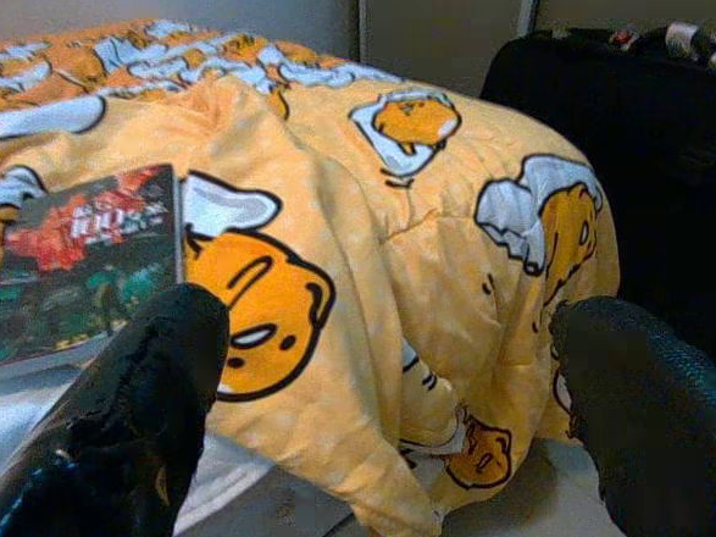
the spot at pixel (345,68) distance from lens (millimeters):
815
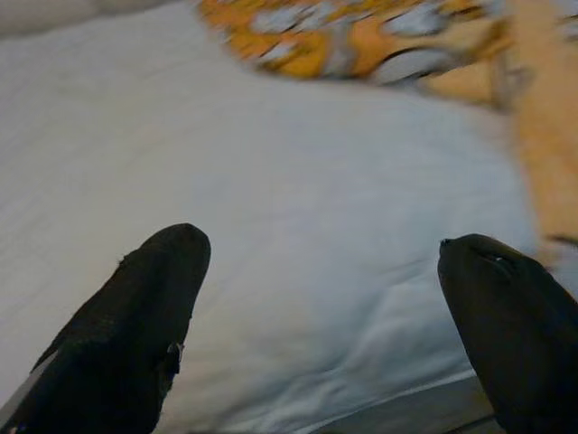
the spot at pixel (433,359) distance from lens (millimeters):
320
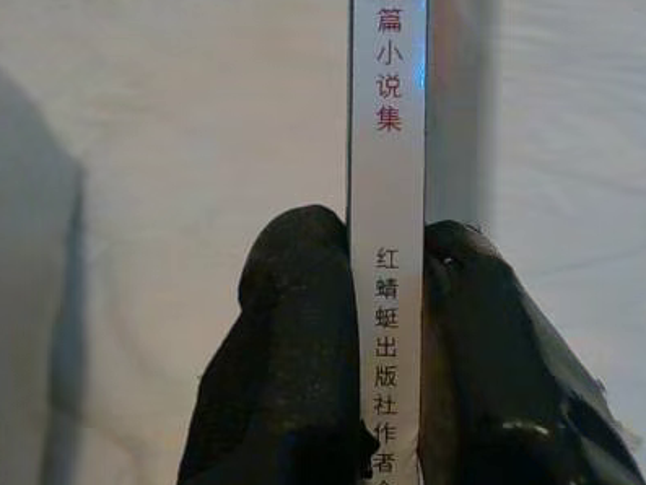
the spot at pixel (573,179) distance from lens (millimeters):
381
